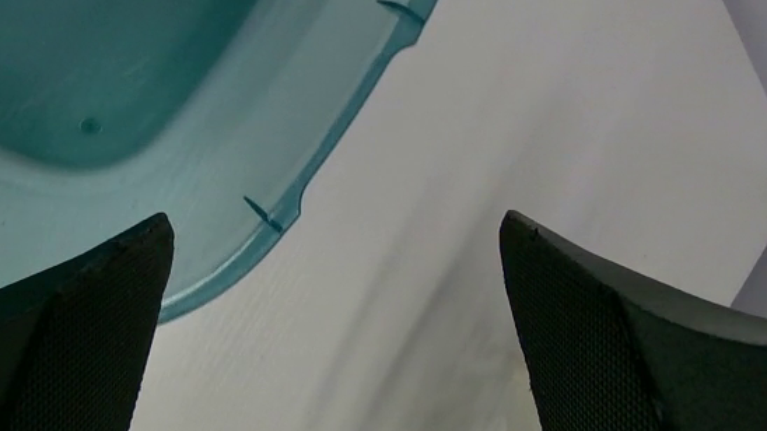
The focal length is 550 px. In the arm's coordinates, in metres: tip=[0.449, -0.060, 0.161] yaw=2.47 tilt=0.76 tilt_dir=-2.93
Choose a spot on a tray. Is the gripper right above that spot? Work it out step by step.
Tray: pixel (16, 44)
Spot straight below the gripper: (185, 115)
Gap right in the image ≈ -0.067 m
Gap up in the image ≈ 0.040 m
Image right, in the arm's axes = (cos(yaw), sin(yaw)) = (cos(2.47), sin(2.47)) = (-0.783, 0.622)
Image up, in the arm's axes = (-sin(yaw), cos(yaw)) = (-0.622, -0.783)
Move = gap right · image right + gap up · image up = -0.067 · (-0.783, 0.622) + 0.040 · (-0.622, -0.783) = (0.028, -0.073) m
New position = tip + move = (0.449, -0.060) + (0.028, -0.073) = (0.477, -0.133) m
Distance to move = √(0.028² + (-0.073)²) = 0.078 m
Lined up (within 0.02 m)? 0.078 ≥ 0.02, so no
